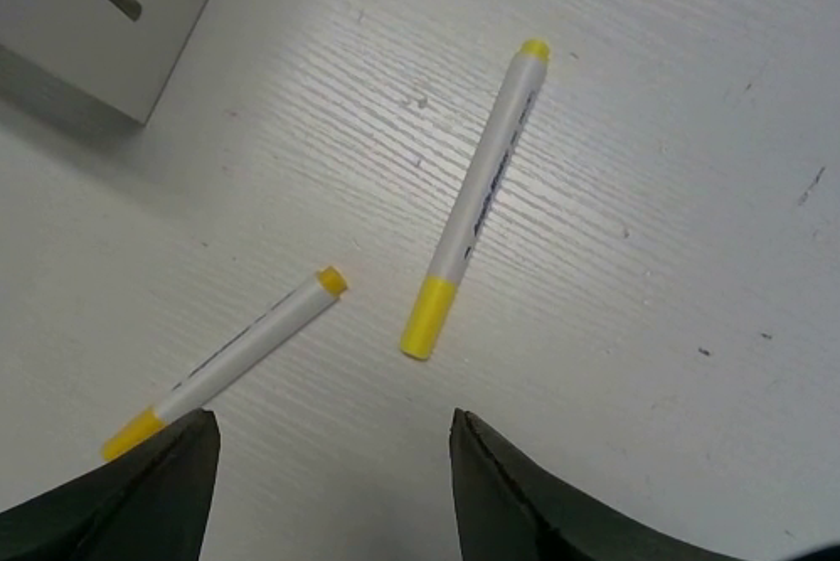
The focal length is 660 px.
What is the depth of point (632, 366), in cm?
24.5
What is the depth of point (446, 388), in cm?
25.6
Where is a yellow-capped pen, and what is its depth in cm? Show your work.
Position in the image: (519, 91)
Edge pixels: (413, 355), (539, 41)
Size in pixels = sqrt((539 - 413)^2 + (355 - 41)^2) = 338 px
Actual size: about 12.3 cm
Depth = focal length * actual size / size in pixels = 660 * 12.3 / 338 = 24.0 cm
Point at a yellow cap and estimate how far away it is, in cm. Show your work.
Position in the image: (436, 292)
Edge pixels: (412, 355), (442, 280)
Size in pixels = sqrt((442 - 412)^2 + (355 - 280)^2) = 81 px
Actual size: about 3.0 cm
Depth = focal length * actual size / size in pixels = 660 * 3.0 / 81 = 24.4 cm
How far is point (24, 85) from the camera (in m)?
0.27
